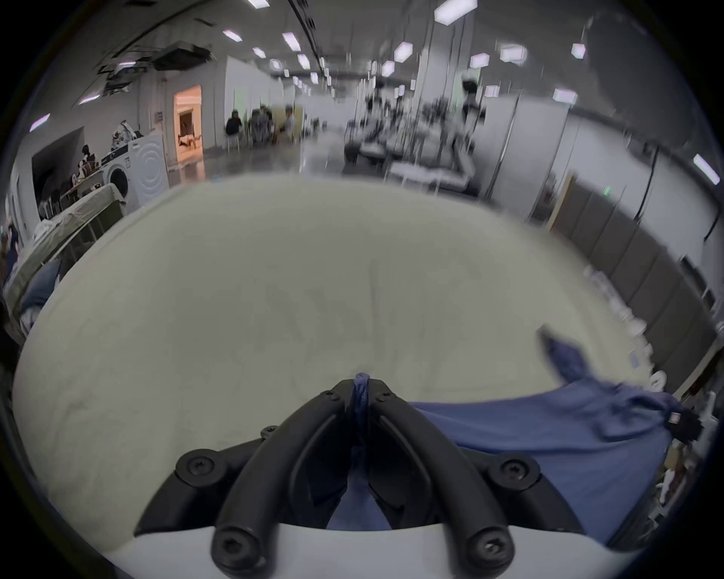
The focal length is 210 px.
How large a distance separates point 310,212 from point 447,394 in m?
0.454

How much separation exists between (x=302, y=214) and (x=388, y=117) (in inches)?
137.00

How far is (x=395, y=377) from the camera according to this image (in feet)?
0.690

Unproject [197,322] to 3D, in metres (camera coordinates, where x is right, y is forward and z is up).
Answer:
(-0.202, 0.211, -0.040)

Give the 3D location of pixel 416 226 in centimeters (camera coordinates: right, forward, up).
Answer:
(13.3, 49.8, 15.6)

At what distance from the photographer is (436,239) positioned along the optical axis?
46.6 centimetres

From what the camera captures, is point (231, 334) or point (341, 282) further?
point (341, 282)

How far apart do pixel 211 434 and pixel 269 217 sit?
1.388 ft

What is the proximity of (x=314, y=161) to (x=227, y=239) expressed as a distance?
164.58 inches

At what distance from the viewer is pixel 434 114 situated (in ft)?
5.165

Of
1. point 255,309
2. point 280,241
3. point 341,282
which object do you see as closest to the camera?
point 255,309

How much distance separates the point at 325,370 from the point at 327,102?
7029 mm

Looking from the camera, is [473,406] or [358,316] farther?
[358,316]

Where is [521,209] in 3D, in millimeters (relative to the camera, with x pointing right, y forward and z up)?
(2099, 2191, 1068)

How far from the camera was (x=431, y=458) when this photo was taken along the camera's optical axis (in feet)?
0.173

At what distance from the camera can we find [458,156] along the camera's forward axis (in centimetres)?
197.5

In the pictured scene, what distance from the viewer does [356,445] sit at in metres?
0.087

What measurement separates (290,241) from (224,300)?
166mm

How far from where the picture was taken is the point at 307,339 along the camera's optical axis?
0.227 meters

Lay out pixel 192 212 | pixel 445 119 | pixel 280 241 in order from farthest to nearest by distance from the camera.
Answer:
pixel 445 119, pixel 192 212, pixel 280 241

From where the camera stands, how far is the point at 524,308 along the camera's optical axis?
0.335 meters

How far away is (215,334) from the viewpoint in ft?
0.679
